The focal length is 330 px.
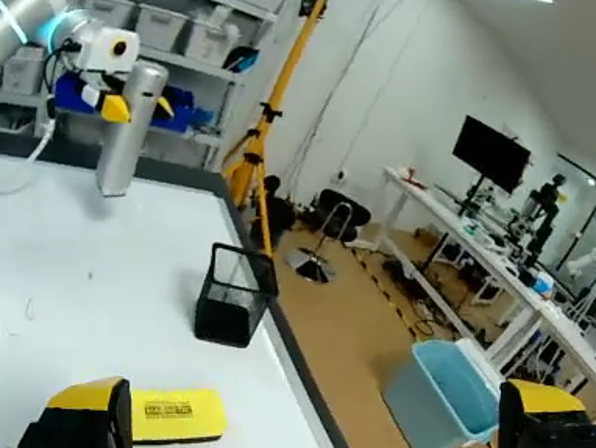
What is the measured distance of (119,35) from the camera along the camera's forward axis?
0.35m

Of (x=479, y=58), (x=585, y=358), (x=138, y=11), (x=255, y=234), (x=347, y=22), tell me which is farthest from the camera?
(x=479, y=58)

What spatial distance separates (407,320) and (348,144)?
5.413ft

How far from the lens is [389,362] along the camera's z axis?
166.3 centimetres

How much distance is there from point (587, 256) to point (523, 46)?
226.1 cm

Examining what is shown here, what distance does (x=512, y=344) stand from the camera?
4.530 ft

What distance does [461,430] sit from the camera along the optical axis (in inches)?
38.51

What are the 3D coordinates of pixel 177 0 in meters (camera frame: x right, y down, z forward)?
(-0.786, -1.432, 1.648)

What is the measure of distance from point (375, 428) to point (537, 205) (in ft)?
10.20

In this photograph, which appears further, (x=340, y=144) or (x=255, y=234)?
(x=340, y=144)

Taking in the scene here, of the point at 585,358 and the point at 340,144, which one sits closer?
the point at 585,358

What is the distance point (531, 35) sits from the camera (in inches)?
86.66

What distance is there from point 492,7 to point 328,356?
326.7 centimetres

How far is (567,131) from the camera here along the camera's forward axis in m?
3.79

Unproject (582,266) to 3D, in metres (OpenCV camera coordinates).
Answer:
(2.340, 0.308, 1.942)

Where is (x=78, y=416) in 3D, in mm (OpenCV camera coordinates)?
(-58, 49, 61)

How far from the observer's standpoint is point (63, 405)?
0.06 m

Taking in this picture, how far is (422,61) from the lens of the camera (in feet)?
8.89

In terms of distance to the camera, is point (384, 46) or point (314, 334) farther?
point (384, 46)

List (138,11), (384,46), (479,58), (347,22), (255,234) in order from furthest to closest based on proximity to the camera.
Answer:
(479,58) > (384,46) > (347,22) > (255,234) > (138,11)

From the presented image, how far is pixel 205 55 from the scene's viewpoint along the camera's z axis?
1663mm

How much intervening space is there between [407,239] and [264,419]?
3599 mm

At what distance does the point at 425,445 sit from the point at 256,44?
241.8cm
